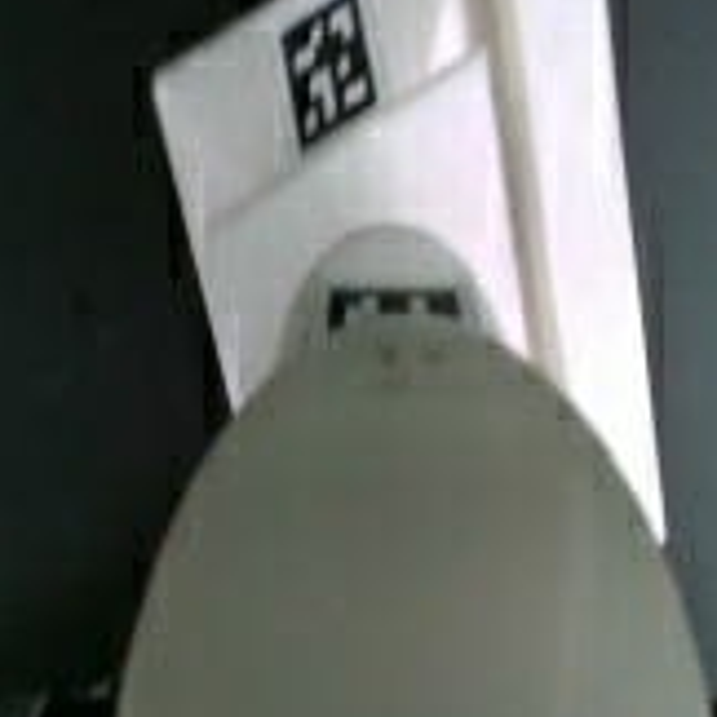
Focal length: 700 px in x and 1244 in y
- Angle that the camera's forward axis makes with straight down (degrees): 18°
